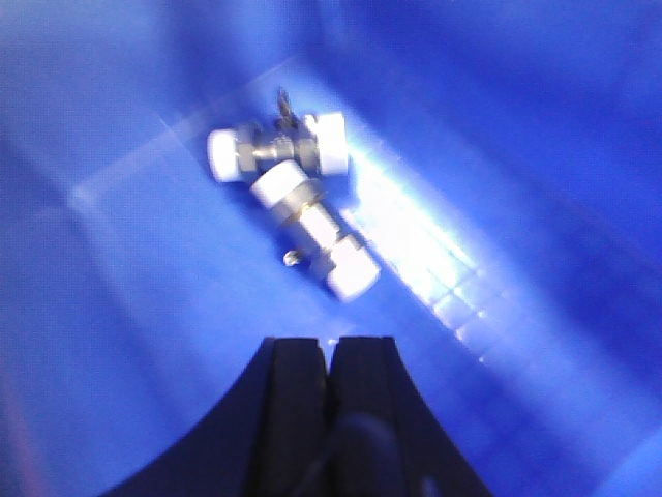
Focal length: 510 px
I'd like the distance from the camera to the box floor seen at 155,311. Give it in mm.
328
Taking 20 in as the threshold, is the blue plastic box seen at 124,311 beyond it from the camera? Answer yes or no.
No
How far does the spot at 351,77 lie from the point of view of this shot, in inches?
15.8
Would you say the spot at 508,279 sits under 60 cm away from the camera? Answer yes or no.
Yes
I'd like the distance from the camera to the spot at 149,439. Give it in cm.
24.5
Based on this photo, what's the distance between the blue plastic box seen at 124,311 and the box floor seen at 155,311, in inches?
0.7
